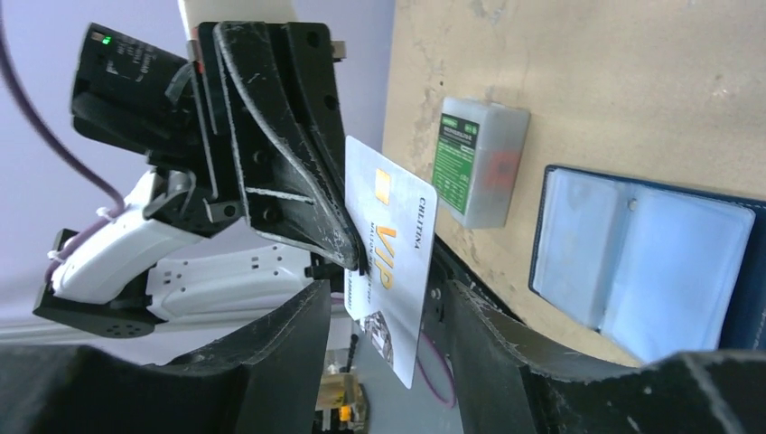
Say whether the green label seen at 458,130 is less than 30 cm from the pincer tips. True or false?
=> True.
